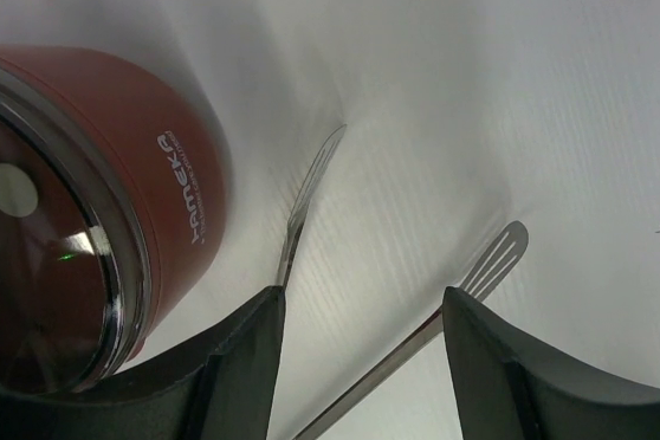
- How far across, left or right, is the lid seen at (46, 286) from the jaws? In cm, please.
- left by 12.2cm
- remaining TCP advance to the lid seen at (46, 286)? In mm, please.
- 19mm
